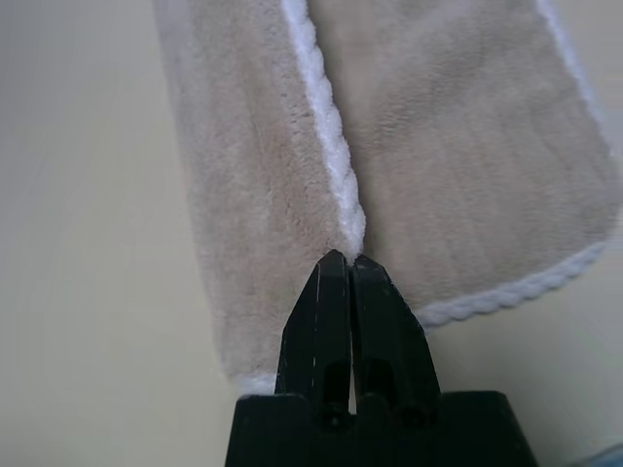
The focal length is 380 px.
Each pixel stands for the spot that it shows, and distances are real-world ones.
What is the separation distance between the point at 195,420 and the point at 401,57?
172 millimetres

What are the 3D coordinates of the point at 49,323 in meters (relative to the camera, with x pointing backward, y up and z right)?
(-0.150, -0.035, -0.102)

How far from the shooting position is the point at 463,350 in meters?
0.145

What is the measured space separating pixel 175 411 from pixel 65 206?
0.095m

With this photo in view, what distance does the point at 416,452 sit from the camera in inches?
2.37

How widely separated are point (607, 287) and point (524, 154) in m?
0.062

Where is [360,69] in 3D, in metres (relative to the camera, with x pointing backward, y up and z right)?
(-0.167, 0.073, 0.024)

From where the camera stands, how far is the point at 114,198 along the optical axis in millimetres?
159

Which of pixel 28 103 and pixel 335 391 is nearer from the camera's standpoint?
pixel 335 391

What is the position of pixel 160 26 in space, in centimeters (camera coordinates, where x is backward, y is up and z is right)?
(-17.5, 9.7, -6.8)

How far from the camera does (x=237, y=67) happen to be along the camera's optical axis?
14.7 centimetres

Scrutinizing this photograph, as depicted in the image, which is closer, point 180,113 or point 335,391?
point 335,391

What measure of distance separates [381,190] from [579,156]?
85 mm

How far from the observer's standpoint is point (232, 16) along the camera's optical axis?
152 millimetres

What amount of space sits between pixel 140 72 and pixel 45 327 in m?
0.115

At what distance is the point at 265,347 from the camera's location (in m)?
0.132

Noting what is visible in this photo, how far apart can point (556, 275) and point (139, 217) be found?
6.66 inches

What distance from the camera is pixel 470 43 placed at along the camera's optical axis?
170 millimetres

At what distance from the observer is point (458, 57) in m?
0.168

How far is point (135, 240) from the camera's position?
156 mm
